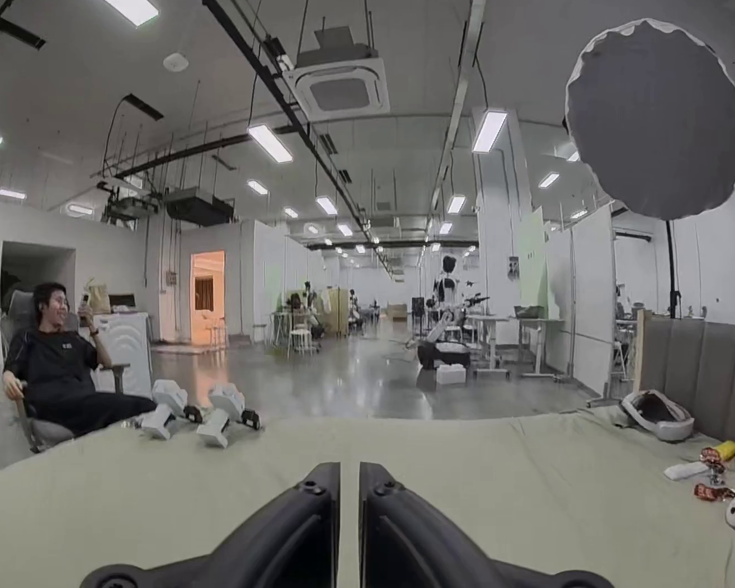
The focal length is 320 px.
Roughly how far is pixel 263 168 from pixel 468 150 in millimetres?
4734

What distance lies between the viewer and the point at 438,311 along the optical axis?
435.0 centimetres

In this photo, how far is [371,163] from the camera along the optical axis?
7.503 metres

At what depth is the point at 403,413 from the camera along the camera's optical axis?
2.552 m

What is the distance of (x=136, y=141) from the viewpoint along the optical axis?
17.396 ft

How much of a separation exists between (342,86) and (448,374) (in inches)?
133.76

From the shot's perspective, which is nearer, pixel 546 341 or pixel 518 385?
pixel 518 385

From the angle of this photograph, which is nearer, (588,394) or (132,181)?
(588,394)

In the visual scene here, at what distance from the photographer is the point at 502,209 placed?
5918mm

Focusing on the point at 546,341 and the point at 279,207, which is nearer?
the point at 546,341

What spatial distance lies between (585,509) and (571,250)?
3488mm

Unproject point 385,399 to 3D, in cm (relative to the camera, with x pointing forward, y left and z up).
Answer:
(298.2, -17.8, -102.4)

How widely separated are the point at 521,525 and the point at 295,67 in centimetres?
372.3

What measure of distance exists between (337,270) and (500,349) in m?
4.422

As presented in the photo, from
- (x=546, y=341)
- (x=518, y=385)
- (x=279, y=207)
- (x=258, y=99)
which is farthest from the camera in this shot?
(x=279, y=207)

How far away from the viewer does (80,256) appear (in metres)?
4.857

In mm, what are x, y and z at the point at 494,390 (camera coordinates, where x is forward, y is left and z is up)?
(3095, -1362, -991)

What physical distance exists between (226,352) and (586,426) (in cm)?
600.9

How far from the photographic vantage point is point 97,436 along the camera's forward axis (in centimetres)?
69.4

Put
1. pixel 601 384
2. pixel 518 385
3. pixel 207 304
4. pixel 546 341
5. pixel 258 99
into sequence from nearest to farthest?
pixel 601 384 < pixel 518 385 < pixel 546 341 < pixel 258 99 < pixel 207 304

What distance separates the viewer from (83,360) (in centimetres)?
114.3

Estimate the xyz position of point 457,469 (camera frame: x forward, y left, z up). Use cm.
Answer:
(65.8, -22.1, -41.2)

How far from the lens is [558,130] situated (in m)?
5.801
